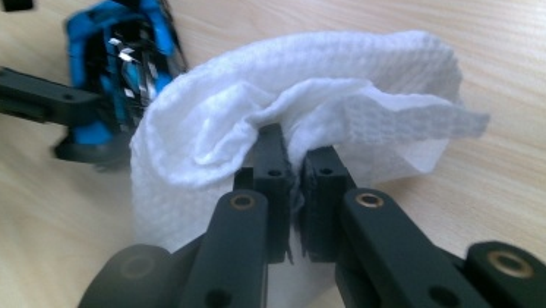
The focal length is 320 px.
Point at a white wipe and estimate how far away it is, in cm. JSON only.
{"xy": [356, 91], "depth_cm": 8.9}
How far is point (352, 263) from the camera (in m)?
0.07
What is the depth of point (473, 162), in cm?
14.1
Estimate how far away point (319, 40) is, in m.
0.09
